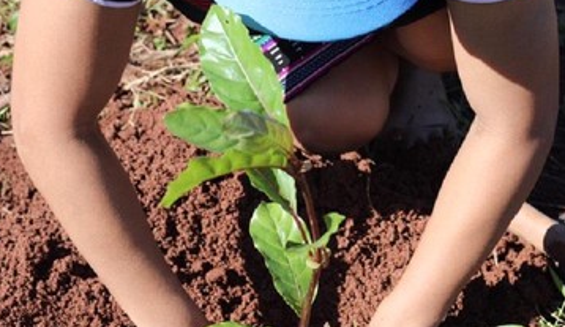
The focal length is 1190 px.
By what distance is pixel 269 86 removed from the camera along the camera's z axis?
1.50m

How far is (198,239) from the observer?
2239 mm

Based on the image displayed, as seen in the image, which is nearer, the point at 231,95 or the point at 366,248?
the point at 231,95

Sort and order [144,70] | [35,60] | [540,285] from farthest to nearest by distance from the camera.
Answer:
[144,70] > [540,285] > [35,60]

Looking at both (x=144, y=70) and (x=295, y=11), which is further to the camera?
(x=144, y=70)

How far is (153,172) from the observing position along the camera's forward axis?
2.31 metres

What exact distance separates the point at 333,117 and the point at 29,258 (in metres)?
0.62

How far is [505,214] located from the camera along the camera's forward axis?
1.90m

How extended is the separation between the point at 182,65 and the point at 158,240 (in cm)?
54

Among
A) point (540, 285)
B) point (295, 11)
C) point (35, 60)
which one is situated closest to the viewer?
point (295, 11)

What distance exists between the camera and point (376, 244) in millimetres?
2213

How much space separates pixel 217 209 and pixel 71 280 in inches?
12.0

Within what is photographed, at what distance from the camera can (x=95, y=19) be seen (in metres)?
1.79

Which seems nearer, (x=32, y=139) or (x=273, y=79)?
(x=273, y=79)

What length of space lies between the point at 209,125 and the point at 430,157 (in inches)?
38.9

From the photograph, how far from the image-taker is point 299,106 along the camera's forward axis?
7.47 feet

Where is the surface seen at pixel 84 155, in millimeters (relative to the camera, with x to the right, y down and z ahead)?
(-311, -12, 1872)

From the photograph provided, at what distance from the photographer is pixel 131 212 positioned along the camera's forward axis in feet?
6.27

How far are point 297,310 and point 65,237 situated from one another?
70cm

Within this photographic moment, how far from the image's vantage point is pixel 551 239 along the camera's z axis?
85.1 inches

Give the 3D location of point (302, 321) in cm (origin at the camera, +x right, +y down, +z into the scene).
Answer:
(3, 23, 175)

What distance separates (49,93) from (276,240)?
0.45 meters

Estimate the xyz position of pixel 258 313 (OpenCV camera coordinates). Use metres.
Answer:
(-0.04, 0.27, 2.17)
